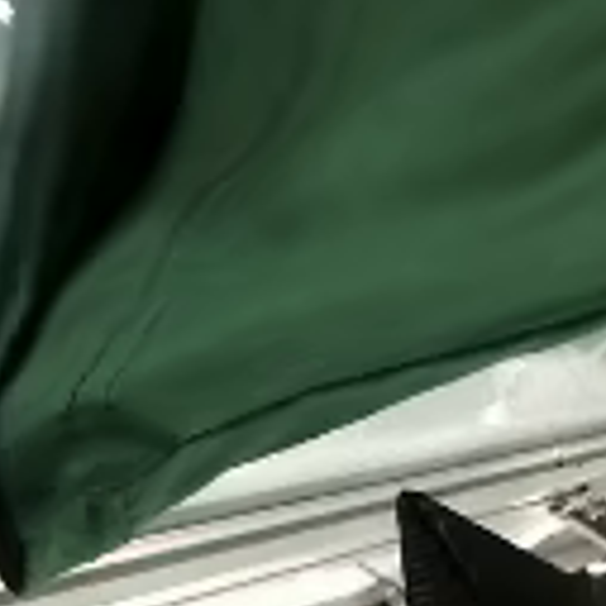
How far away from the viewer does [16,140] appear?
133 mm

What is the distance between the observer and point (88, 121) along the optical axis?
137 mm

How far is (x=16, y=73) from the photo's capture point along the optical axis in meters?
0.12

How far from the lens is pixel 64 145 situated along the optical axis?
13.8 centimetres

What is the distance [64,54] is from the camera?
0.413 ft

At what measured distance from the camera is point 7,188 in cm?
14.0
